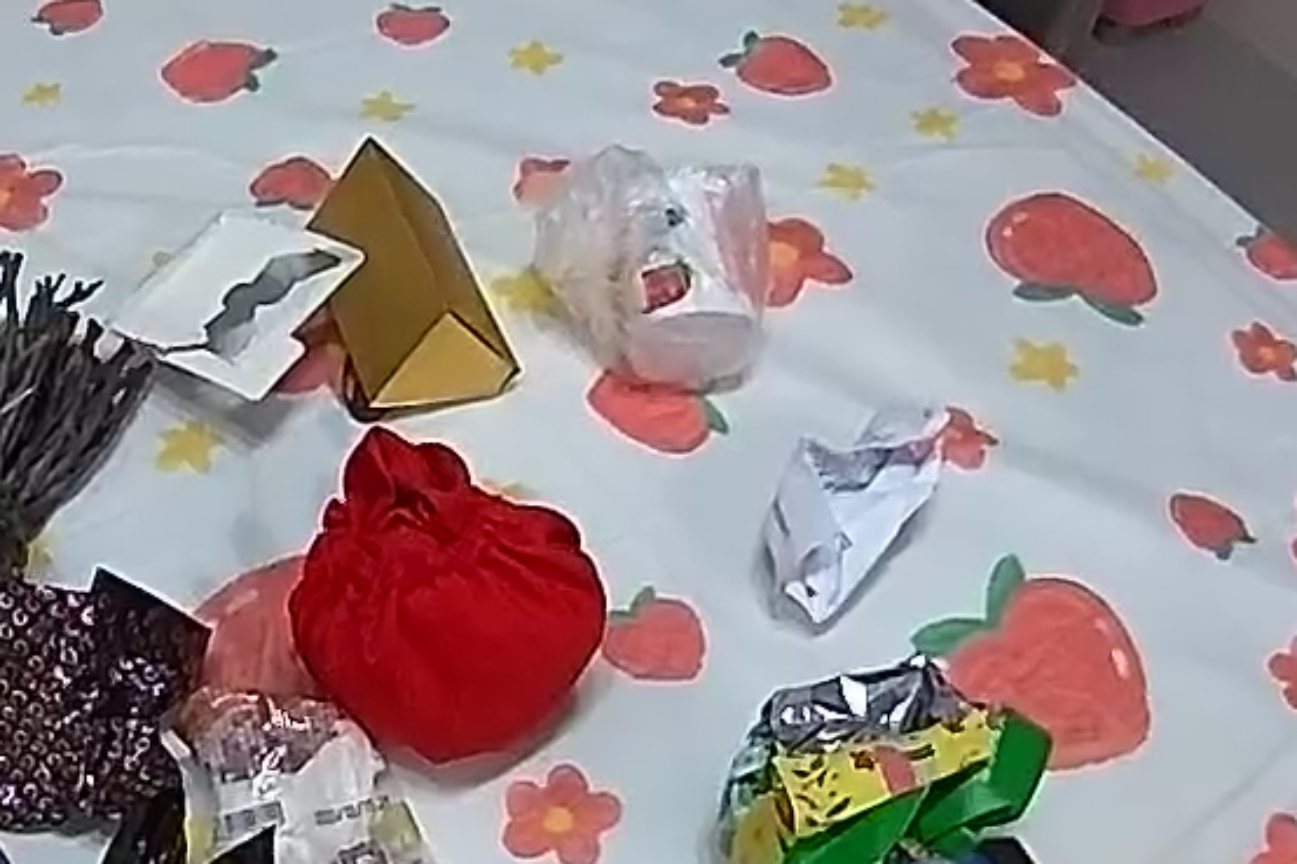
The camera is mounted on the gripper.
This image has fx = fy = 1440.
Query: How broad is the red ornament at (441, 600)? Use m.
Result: 0.083 m.
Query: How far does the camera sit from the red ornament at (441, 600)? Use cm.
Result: 37.8 cm.
